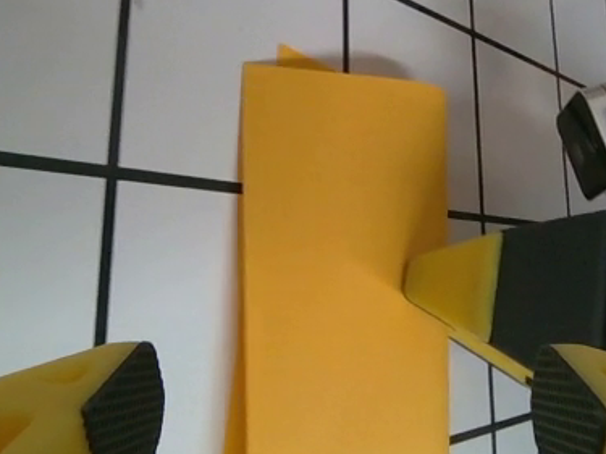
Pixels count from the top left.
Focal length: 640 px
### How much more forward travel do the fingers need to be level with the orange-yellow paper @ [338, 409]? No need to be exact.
10 cm.

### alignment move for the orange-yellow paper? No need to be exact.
0 cm to the left / 12 cm down.

